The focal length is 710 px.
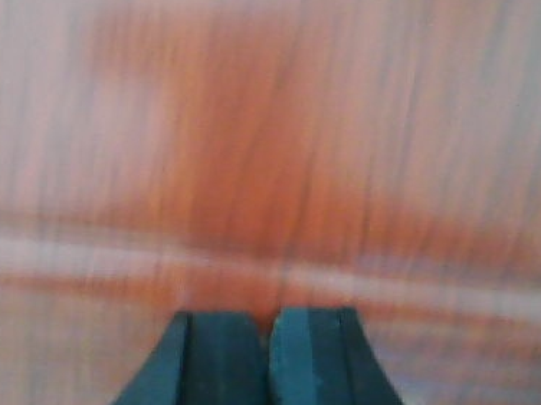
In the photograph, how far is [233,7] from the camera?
0.115 metres

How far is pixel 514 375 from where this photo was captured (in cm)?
13.0

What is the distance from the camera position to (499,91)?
0.119 metres

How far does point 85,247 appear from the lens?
0.123 metres

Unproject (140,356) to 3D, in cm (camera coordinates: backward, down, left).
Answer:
(-12.9, 2.8, 2.3)

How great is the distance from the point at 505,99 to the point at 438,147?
1.4 centimetres

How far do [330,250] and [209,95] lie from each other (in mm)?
34

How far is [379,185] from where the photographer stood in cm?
12.2

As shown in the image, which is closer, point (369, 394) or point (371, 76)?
point (369, 394)

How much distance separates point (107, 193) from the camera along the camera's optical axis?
12.1 cm

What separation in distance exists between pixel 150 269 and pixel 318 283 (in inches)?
1.17

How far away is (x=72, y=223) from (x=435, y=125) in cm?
6.4

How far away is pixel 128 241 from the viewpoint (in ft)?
0.404

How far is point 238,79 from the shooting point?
117 millimetres

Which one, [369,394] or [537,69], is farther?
[537,69]

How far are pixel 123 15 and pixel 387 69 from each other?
0.045 m

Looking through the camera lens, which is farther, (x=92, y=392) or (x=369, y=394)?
(x=92, y=392)

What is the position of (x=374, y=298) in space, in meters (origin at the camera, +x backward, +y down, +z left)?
(-0.126, 0.017, -0.018)

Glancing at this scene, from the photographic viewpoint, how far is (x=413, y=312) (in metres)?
0.126

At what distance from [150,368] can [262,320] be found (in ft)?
0.112

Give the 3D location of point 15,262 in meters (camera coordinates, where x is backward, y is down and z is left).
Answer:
(-0.123, 0.010, 0.044)
